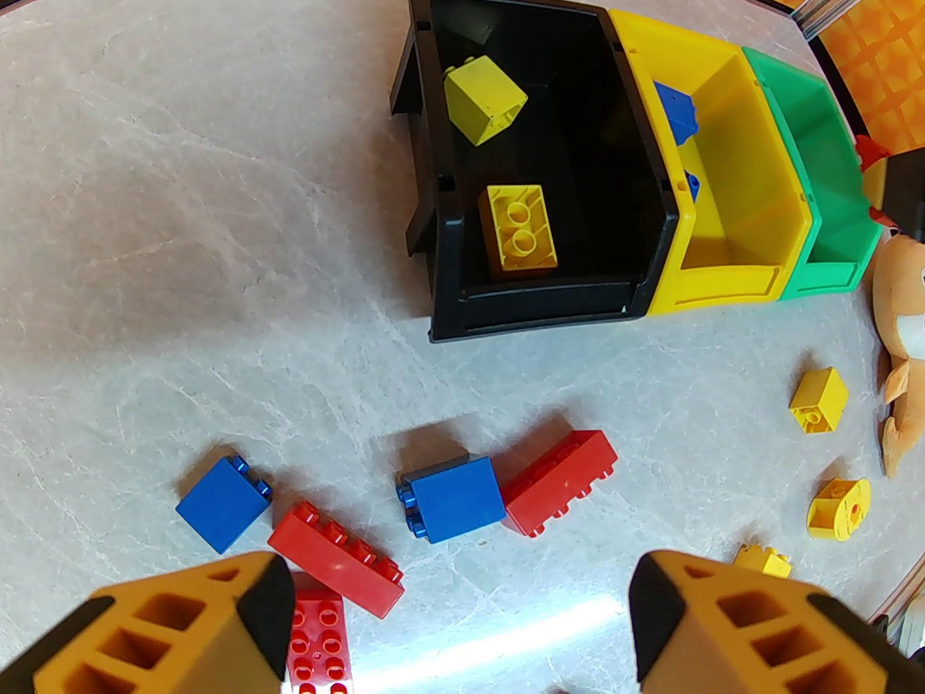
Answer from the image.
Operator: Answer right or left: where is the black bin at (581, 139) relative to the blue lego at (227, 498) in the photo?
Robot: Right
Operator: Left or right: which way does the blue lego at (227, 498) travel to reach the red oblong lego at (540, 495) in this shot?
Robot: Right
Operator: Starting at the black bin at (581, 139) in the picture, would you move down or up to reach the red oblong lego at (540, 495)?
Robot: Down
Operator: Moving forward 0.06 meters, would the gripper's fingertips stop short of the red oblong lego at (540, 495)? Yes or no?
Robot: Yes
